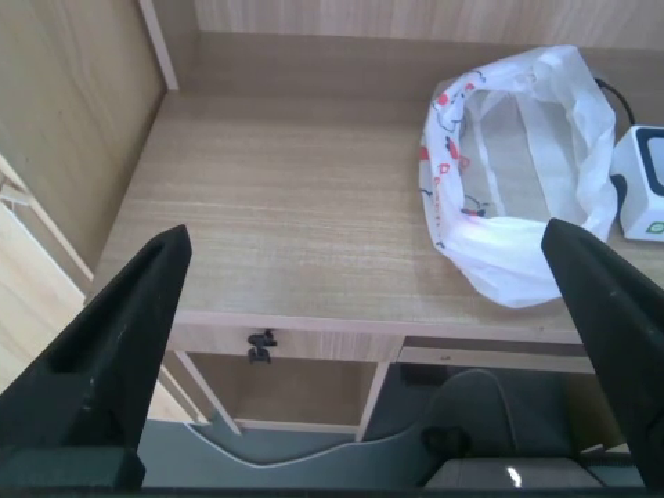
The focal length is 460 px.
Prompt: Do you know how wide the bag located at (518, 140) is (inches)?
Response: 8 in

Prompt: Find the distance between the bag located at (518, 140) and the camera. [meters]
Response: 0.57 m

